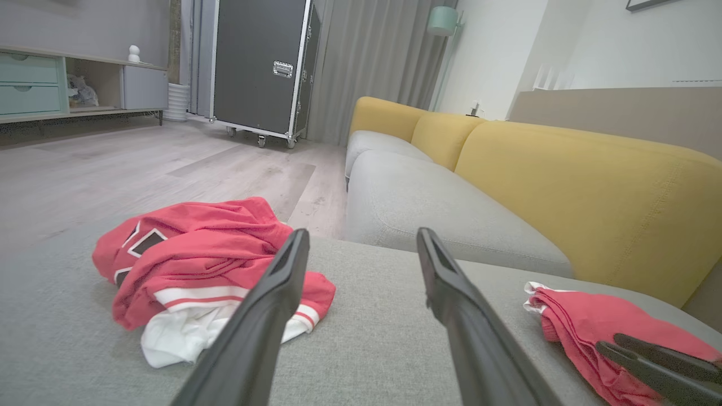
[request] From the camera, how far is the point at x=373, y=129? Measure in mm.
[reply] Approximately 2722 mm
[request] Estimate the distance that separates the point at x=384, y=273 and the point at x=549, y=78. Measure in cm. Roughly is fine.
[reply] Approximately 192 cm
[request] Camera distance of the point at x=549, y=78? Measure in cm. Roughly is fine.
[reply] Approximately 163 cm
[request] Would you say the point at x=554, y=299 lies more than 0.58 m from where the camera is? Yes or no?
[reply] No
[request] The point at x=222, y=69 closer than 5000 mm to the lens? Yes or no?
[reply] Yes
